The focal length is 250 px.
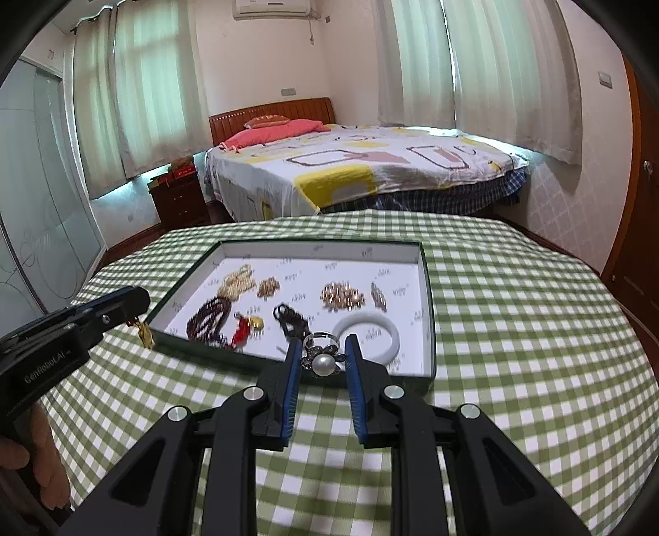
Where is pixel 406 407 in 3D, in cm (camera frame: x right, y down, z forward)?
(2.6, 3.8, 6.8)

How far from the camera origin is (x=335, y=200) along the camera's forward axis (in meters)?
0.603

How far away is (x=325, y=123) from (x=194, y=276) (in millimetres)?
2797

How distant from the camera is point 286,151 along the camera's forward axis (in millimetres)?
997

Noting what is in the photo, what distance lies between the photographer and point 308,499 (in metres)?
0.136

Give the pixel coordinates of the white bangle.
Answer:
(366,334)

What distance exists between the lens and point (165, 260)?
18.41 inches

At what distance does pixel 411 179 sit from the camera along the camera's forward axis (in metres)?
0.686

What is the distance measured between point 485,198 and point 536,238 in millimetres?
659

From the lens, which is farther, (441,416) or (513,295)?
(513,295)

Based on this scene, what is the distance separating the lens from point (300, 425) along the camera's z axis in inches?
7.44

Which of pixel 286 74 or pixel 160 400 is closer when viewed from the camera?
pixel 160 400

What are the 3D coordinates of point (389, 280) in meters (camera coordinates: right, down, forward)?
(0.088, -0.003, 0.324)

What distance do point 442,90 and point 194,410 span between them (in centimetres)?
198.1

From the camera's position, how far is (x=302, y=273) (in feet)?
1.183

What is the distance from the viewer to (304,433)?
0.183 meters

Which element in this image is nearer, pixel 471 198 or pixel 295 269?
pixel 295 269

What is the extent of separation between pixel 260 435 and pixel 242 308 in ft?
0.875
